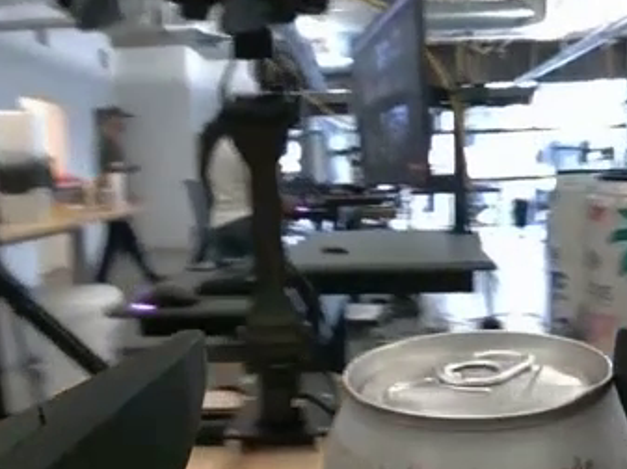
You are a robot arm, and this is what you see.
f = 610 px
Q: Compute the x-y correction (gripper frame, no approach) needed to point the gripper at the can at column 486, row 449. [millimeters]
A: right: 12; down: 16
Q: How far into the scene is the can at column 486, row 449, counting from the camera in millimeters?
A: 108
